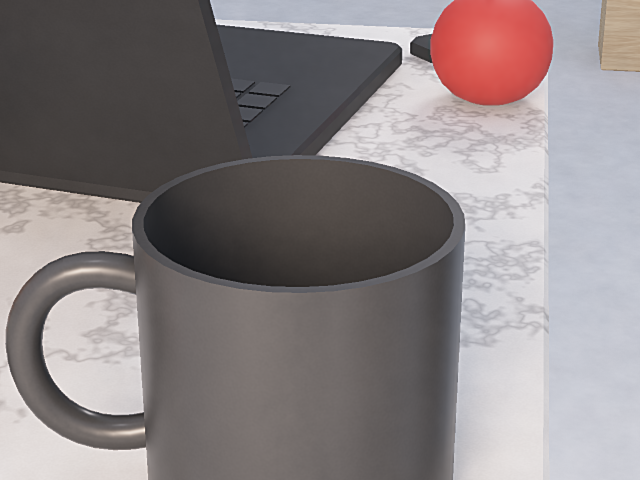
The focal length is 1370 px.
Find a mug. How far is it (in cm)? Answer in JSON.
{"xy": [274, 346], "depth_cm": 32.7}
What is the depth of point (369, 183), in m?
0.395
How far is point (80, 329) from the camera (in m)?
0.484
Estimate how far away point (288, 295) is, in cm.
32.1
